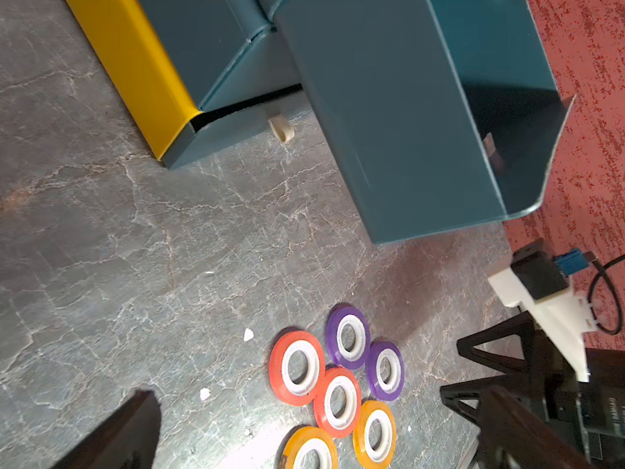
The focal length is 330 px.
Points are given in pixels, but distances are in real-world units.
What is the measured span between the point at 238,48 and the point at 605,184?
0.719 metres

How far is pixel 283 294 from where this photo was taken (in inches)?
11.69

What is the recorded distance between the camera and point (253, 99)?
8.69 inches

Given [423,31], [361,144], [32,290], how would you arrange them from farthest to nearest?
[32,290] → [361,144] → [423,31]

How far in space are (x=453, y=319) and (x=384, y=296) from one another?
0.490 ft

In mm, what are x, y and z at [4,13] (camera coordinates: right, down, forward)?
(-195, -131, 207)

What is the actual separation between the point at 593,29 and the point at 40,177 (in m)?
0.802

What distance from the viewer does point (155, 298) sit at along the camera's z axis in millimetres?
230

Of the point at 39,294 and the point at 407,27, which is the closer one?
the point at 407,27

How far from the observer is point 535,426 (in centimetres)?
7.7

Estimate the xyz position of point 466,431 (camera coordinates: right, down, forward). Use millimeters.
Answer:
(195, 232, 428)

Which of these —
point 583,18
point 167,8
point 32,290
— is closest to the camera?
point 167,8

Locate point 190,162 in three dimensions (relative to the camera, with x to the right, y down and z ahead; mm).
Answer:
(-96, -54, 263)

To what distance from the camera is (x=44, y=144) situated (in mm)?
207

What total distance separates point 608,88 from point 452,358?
524mm

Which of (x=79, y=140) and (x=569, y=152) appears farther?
(x=569, y=152)

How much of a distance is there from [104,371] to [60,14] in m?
0.227

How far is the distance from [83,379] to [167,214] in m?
0.107

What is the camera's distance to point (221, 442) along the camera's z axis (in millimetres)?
239

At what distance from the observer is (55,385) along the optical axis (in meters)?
0.189

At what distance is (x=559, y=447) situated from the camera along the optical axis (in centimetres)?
7.1

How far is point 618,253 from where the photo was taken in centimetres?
59.9

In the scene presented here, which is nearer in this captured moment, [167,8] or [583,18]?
[167,8]
